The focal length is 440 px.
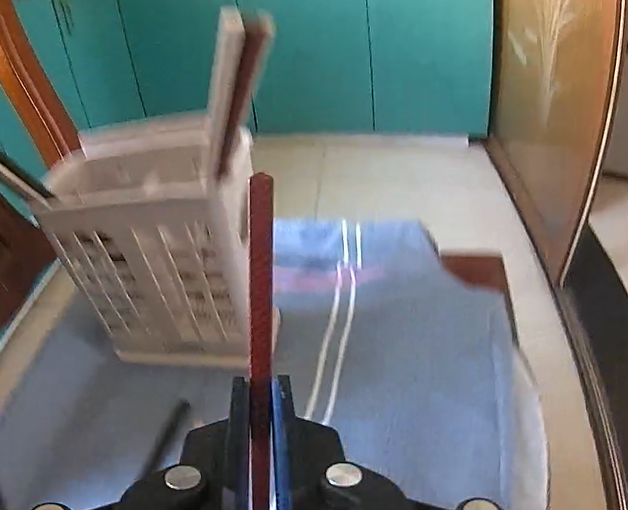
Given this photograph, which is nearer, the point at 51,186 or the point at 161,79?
the point at 51,186

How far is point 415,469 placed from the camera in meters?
0.24

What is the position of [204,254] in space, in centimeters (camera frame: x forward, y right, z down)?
(25.5, -6.4, -0.1)

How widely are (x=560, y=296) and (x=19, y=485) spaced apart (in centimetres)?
105.4

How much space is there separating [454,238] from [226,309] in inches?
37.20

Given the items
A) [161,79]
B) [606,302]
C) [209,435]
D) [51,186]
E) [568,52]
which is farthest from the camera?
[161,79]

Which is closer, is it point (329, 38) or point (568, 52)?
point (568, 52)

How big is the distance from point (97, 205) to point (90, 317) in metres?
0.16

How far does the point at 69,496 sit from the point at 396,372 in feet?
0.79

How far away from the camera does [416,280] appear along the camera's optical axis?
1.117ft

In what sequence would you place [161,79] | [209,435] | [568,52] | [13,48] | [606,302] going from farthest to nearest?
[161,79]
[606,302]
[568,52]
[13,48]
[209,435]

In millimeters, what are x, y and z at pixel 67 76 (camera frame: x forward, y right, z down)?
(1044, -682, -524)

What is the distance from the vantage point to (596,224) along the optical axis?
1.14 m

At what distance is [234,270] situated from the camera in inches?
10.36

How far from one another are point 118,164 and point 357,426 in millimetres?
243

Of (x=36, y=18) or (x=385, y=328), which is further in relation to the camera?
(x=36, y=18)

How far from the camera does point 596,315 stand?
2.847 feet

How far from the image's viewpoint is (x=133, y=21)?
1.30 meters

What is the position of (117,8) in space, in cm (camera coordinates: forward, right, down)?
(124.8, -64.8, -86.7)

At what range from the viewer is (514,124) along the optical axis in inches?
48.16

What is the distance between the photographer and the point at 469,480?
0.742 feet

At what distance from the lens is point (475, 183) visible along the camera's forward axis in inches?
52.23

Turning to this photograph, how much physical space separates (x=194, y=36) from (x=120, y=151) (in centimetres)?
127.3
